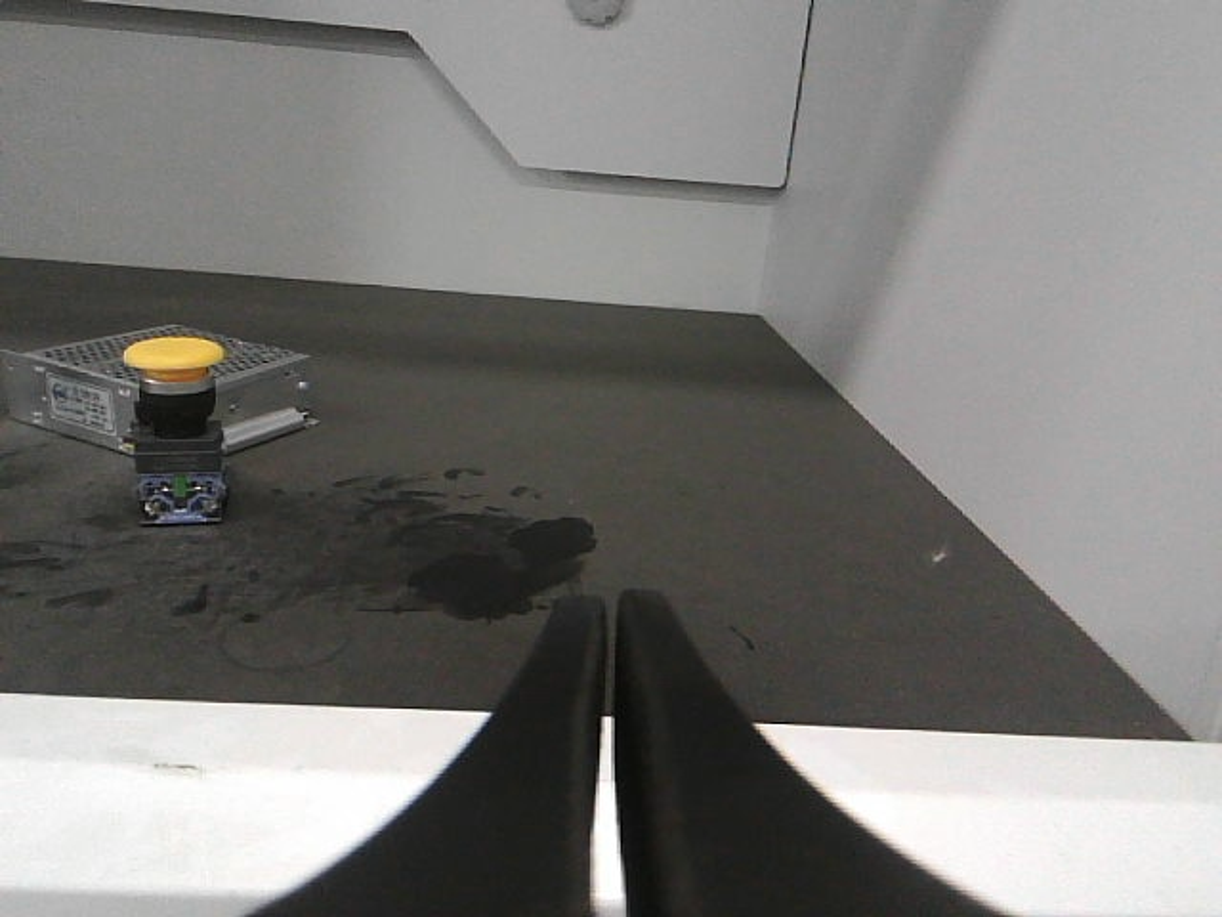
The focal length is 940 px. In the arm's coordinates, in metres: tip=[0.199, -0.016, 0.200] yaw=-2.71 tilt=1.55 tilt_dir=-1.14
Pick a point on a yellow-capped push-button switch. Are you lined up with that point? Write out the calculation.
Yellow-capped push-button switch: at (163, 358)
Going straight down, the gripper lands: below the picture
Error right in the picture ≈ -0.174 m
Error up in the picture ≈ 0.273 m
Picture right, in the arm's axes = (cos(yaw), sin(yaw)) = (cos(-2.71), sin(-2.71)) = (-0.908, -0.418)
Picture up, in the arm's axes = (-sin(yaw), cos(yaw)) = (0.418, -0.908)
Move = error right · picture right + error up · picture up = -0.174 · (-0.908, -0.418) + 0.273 · (0.418, -0.908) = (0.272, -0.175) m
Goal = tip + move = (0.199, -0.016) + (0.272, -0.175) = (0.471, -0.191) m
Distance to move = √(0.272² + (-0.175)²) = 0.323 m
Lined up (within 0.02 m)? 0.323 ≥ 0.02, so no
